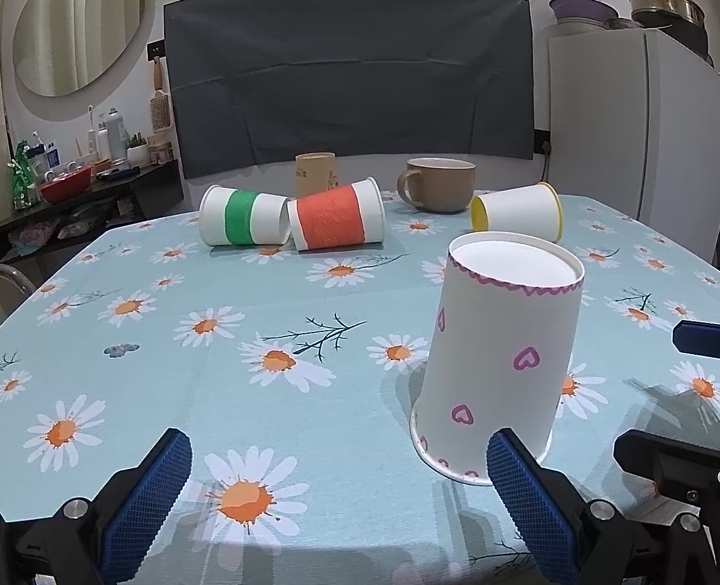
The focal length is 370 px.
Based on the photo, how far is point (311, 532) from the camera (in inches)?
4.78

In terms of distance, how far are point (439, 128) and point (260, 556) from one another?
1.181 metres

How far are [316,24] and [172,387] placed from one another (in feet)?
3.595

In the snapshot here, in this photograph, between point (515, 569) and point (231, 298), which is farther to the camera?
point (231, 298)

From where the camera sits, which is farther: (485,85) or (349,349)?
(485,85)

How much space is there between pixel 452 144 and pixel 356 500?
116.2 cm

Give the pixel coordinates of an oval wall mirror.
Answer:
(81, 20)

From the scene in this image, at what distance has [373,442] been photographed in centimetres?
16.4

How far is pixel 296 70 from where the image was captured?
93.8 cm

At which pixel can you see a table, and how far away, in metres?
(171, 358), 0.224 metres

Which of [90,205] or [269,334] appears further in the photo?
[90,205]

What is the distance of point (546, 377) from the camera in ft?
0.394

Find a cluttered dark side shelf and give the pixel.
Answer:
(81,209)

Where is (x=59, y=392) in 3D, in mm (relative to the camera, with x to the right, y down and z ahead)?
(-210, 64, 187)

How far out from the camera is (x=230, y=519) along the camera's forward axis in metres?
0.124

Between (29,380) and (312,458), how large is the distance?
0.241 metres

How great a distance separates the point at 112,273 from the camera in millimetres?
373

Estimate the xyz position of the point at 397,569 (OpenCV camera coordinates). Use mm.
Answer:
(15, 100, 107)

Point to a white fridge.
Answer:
(638, 125)

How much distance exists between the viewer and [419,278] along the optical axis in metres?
0.319

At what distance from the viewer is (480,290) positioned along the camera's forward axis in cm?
11.5
